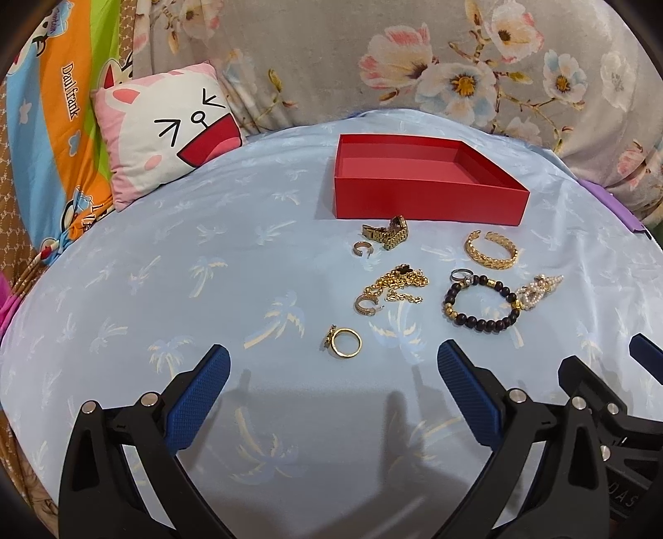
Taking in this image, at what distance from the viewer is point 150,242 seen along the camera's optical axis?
0.900 feet

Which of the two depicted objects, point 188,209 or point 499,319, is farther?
point 188,209

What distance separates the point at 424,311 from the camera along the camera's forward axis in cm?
17.8

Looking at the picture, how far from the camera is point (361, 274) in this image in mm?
211

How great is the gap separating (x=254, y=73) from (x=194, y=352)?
0.680 m

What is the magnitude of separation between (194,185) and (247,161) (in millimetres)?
121

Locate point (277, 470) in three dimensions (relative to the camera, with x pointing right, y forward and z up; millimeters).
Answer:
(-28, 100, -105)

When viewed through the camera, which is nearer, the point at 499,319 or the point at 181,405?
the point at 181,405

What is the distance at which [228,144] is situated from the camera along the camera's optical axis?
0.523 meters

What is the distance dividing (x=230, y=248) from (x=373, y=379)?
0.632 ft

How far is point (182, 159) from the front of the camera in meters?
0.446

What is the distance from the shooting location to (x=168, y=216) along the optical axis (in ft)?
1.079

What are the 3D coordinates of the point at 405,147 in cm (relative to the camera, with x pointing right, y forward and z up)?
(14.2, 43.4, 23.2)

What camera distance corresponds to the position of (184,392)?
6.9 cm

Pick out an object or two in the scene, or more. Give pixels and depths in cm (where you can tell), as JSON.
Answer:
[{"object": "watch", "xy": [388, 234], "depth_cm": 24.0}, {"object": "gold cuff", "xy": [491, 249], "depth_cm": 23.0}, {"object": "small hoop", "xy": [365, 305]}, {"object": "dark bead bracelet", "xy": [481, 305]}, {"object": "red box", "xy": [427, 201], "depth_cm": 25.9}, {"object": "silver ring", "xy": [461, 275]}]

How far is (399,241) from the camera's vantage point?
24.1 centimetres

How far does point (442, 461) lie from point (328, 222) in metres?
0.246
